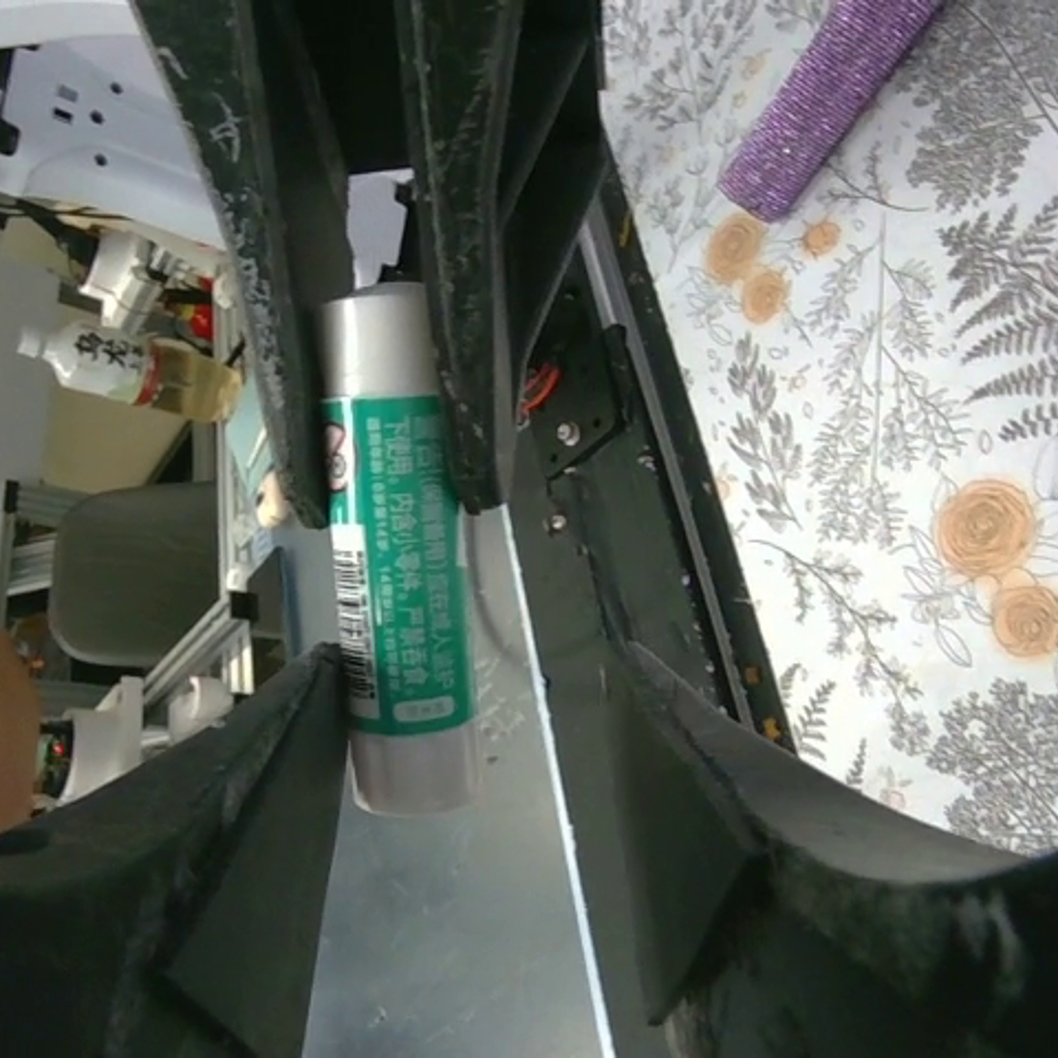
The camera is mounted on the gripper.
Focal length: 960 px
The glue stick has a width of 2 cm.
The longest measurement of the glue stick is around 7 cm.
